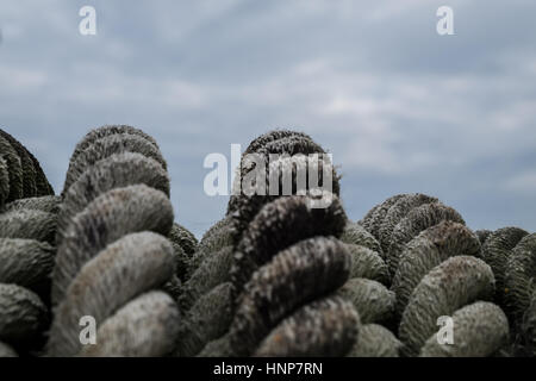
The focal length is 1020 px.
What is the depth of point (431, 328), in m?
0.901
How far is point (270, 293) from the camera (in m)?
0.791
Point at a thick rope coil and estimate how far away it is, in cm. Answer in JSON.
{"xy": [116, 250], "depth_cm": 82.6}
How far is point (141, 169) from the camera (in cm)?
92.7
